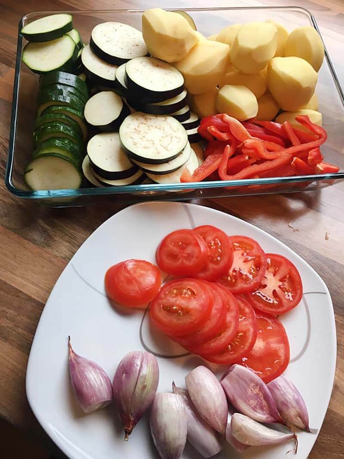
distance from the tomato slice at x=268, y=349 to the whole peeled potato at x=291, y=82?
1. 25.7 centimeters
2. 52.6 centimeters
1.
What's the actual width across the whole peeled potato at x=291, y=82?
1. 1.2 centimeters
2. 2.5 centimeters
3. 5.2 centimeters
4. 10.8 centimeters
3.
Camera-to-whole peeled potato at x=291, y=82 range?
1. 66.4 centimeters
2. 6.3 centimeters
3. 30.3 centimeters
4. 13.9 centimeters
1.
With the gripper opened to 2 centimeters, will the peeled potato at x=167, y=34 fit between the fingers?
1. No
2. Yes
1.
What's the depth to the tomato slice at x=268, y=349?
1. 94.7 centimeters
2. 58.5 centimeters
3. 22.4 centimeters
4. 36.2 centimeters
2.
